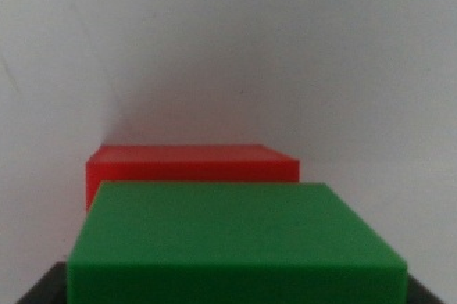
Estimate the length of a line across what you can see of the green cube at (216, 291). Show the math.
Real size ≈ 5.4 cm
Opposite edges: (68, 291), (404, 291)
Size in pixels = 404 − 68 = 336 px
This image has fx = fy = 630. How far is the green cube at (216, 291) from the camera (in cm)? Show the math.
Distance from the camera = focal length × real size / size in pixels = 630 × 5.4 / 336 = 10.1 cm
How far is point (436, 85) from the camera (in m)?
0.195
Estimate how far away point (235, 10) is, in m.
0.187
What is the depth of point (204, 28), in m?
0.187
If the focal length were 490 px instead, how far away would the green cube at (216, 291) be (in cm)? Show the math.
Distance from the camera = focal length × real size / size in pixels = 490 × 5.4 / 336 = 7.9 cm
